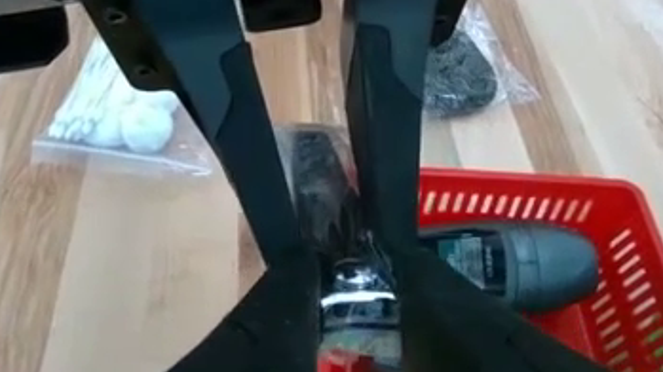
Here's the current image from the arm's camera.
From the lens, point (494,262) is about 28 centimetres away.
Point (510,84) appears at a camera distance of 42 centimetres.
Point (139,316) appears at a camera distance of 29 centimetres.
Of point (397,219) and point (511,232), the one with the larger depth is point (511,232).
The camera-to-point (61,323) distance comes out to 28 centimetres.
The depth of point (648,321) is 27 centimetres.
